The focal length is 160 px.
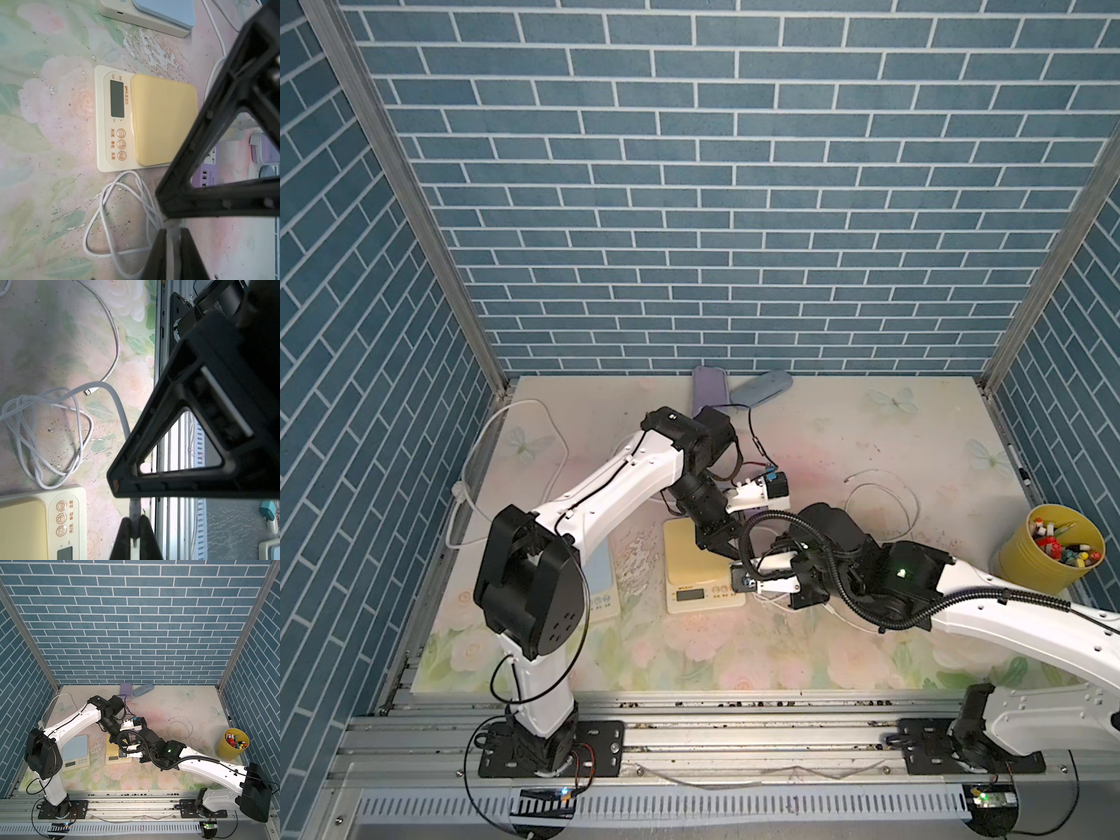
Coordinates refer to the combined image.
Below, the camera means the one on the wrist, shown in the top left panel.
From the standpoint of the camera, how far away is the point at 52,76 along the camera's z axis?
225mm

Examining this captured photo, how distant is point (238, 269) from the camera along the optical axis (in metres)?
0.36

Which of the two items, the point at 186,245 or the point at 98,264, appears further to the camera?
the point at 98,264

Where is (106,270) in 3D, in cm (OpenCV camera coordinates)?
(-4.5, 17.4, 23.1)

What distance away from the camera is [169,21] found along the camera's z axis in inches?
11.06

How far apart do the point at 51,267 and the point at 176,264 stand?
200 millimetres

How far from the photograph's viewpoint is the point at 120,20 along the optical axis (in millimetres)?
268

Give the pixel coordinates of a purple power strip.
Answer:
(208, 167)

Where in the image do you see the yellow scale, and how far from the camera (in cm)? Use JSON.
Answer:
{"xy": [161, 118], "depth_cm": 25.6}

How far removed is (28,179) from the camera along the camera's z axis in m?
0.21

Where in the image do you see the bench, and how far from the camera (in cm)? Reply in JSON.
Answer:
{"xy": [3, 145], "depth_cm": 20.1}

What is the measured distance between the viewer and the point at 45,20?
22.8 cm

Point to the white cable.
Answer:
(102, 196)

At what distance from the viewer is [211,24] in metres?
0.38

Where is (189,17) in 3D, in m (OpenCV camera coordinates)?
(0.095, -0.215, 0.289)

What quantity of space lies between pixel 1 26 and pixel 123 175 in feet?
0.70

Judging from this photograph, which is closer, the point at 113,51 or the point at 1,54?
the point at 1,54

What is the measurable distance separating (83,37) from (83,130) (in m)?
0.12

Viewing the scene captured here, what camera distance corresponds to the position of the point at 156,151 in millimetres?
245

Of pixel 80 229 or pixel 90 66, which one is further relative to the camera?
pixel 90 66

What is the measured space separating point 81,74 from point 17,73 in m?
0.07
